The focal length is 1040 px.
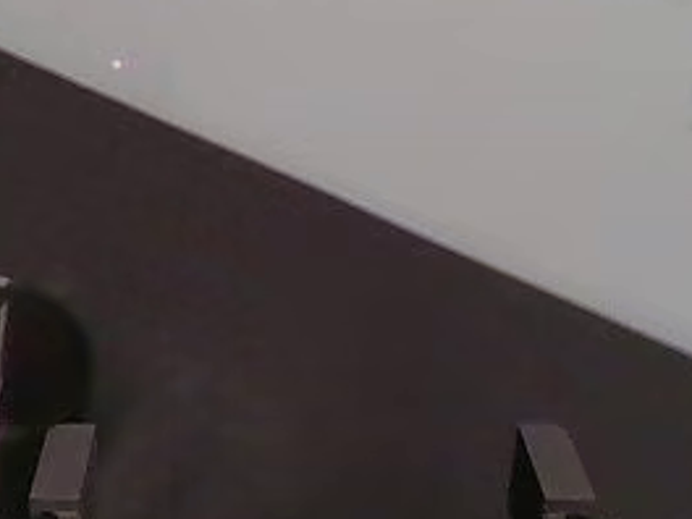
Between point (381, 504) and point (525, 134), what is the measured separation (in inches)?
6.80

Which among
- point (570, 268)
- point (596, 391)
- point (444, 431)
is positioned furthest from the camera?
point (570, 268)

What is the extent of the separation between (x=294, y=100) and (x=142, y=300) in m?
0.128

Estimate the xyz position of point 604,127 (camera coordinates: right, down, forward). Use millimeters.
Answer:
(105, -55, 428)

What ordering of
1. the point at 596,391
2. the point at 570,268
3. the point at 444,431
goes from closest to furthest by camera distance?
the point at 444,431 < the point at 596,391 < the point at 570,268

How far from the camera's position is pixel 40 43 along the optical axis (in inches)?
20.16

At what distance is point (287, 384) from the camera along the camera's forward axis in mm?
386

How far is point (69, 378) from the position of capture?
0.306m

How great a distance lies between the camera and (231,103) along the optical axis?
1.598ft

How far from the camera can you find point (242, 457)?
353 mm

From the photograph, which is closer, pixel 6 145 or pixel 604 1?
pixel 604 1

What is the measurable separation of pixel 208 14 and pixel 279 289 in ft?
0.449

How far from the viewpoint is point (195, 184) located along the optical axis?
0.469 metres

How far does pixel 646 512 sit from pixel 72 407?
0.204 m

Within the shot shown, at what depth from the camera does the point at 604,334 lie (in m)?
0.455

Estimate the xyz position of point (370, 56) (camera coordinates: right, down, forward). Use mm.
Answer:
(11, -89, 449)

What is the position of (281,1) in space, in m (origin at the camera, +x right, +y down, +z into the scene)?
(-0.029, -0.115, 0.451)

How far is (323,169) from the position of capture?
487 millimetres

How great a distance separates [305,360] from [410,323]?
54mm

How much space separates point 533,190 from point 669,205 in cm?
5.6

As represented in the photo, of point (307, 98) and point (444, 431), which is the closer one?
point (444, 431)

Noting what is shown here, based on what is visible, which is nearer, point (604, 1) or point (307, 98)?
point (604, 1)

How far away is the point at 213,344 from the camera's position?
392 mm
